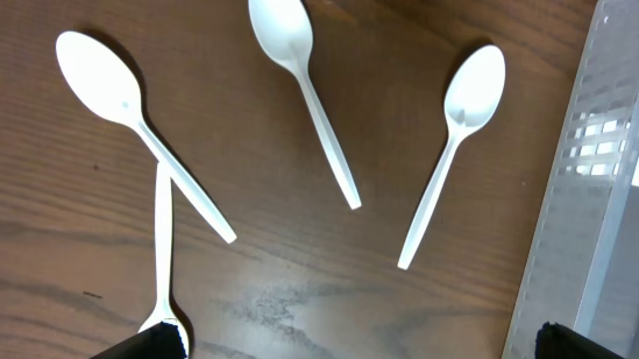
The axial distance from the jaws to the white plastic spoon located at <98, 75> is 7 in.
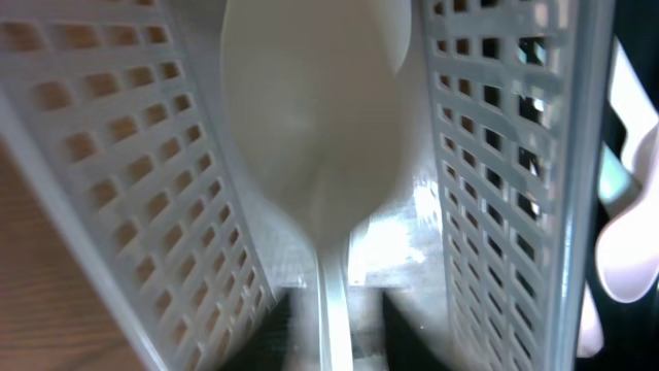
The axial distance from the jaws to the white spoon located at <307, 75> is 3 in.
